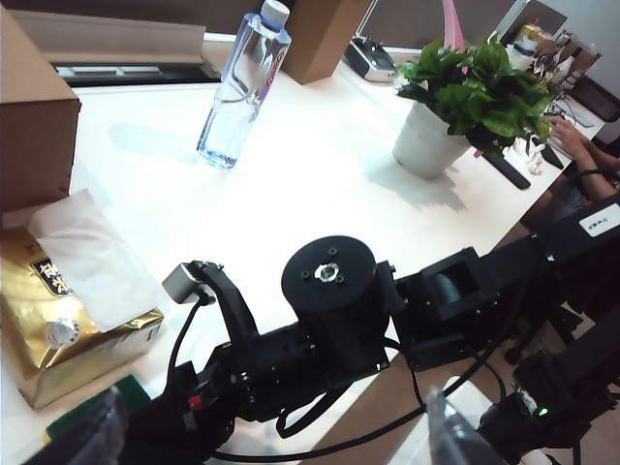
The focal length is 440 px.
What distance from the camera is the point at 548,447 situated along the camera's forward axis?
0.453 meters

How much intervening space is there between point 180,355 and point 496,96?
2.268 feet

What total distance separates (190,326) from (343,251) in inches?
9.02

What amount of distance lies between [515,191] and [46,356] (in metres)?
1.115

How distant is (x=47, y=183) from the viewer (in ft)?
1.200

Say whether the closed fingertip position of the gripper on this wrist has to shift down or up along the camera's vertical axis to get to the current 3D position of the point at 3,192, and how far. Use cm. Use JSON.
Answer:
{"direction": "up", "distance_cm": 7.0}

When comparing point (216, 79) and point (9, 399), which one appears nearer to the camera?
point (9, 399)

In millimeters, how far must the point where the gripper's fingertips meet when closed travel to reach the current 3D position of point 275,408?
241

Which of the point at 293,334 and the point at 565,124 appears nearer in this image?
the point at 293,334

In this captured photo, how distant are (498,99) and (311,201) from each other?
0.395m

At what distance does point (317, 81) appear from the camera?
104.6cm

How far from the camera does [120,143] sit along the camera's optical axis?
58.3cm

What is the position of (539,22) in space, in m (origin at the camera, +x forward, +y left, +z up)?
(2.593, -1.297, 1.240)

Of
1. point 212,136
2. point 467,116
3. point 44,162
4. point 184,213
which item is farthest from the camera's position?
point 467,116

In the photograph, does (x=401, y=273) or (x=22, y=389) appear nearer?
(x=22, y=389)

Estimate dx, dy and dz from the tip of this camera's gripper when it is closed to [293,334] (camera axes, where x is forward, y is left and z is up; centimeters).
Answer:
(22.1, 0.9, -3.5)

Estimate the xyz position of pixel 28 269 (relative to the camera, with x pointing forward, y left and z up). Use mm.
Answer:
(340, 223, -28)

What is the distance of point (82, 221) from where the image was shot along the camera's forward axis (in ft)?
1.292

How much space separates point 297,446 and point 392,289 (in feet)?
0.696

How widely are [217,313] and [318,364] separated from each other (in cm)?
19.1

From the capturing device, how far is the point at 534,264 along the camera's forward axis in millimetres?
308

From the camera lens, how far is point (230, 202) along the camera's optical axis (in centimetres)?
60.0

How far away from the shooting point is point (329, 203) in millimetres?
711

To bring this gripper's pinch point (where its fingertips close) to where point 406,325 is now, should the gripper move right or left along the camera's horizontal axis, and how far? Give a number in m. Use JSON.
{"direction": "right", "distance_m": 0.069}

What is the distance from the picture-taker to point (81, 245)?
377 mm

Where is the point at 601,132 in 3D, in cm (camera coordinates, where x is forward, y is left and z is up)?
(290.1, -185.7, 66.7)

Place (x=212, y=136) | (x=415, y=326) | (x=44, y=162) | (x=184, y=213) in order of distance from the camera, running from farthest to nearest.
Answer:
(x=212, y=136) → (x=184, y=213) → (x=44, y=162) → (x=415, y=326)
